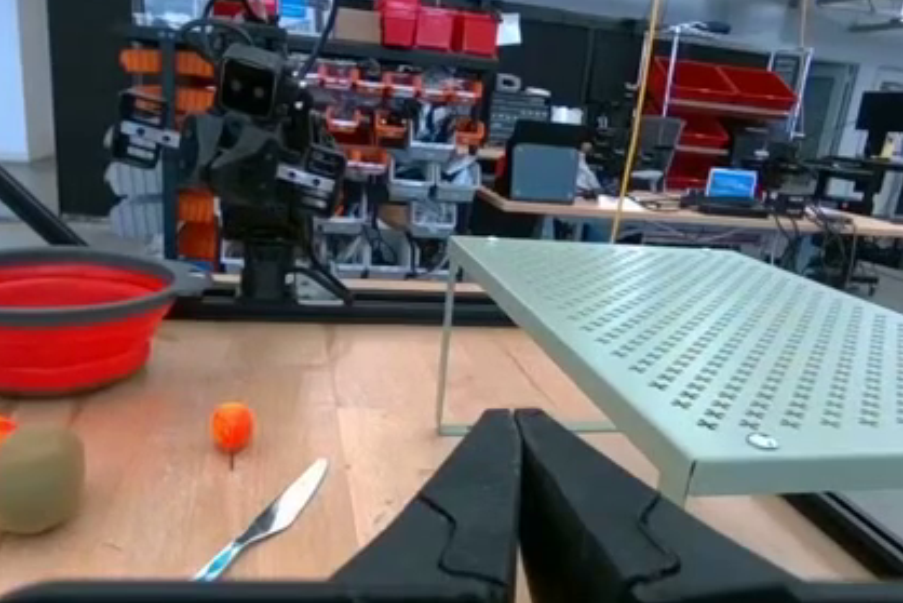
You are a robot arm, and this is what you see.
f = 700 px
**Reading across the image the way English is read, which one comes earlier, the olive-brown oval fruit located at (x=33, y=476) or the teal-and-white handle?
A) the olive-brown oval fruit
B) the teal-and-white handle**
A) the olive-brown oval fruit

**If the teal-and-white handle stays put and the olive-brown oval fruit located at (x=33, y=476) is nudged so they touch, which way is the olive-brown oval fruit located at (x=33, y=476) nudged, right or left, as the camera sees it?
A) left
B) right**
B) right

